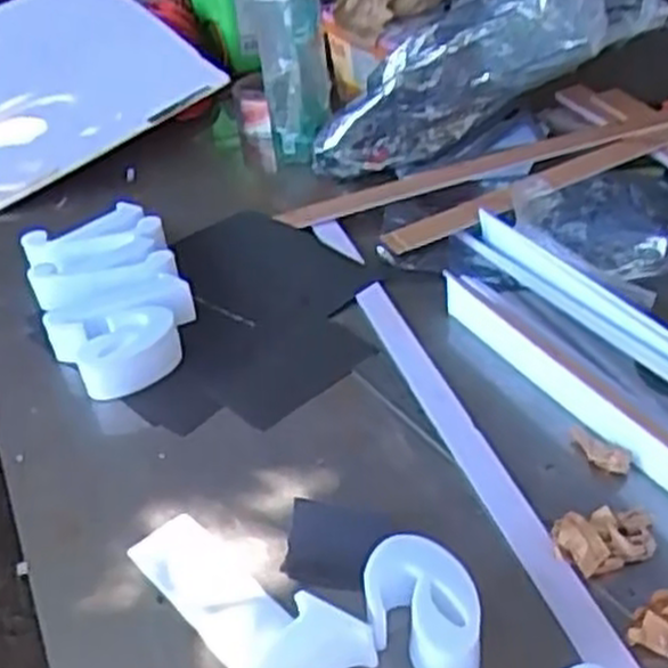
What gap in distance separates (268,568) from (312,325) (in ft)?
0.939

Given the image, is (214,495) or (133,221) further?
(133,221)

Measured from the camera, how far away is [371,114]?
103.1 cm

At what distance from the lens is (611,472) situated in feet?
2.202

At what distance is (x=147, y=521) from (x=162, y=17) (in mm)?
950

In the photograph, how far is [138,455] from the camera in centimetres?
76.0

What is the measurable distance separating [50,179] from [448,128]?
0.477m

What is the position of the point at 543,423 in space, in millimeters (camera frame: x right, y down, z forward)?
(172, 74, 736)

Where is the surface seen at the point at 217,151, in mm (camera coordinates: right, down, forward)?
(-156, -245, 1229)

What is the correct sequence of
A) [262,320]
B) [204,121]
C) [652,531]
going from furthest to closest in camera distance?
1. [204,121]
2. [262,320]
3. [652,531]

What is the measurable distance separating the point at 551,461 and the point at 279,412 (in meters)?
0.231

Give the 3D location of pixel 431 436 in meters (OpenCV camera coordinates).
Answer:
(0.080, 0.084, 0.735)

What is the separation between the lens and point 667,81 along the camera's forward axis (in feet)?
4.339

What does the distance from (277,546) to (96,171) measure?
65.2 cm

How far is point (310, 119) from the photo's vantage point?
3.750 feet

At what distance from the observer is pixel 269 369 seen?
81.7 centimetres

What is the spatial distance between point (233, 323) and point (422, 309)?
18.3cm

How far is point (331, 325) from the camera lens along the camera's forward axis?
85.9cm

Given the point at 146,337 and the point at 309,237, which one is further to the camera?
the point at 309,237

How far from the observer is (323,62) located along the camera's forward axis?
1111mm

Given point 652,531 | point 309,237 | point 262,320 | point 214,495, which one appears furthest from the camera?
point 309,237

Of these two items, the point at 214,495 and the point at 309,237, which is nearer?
the point at 214,495

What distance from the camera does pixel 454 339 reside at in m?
0.837
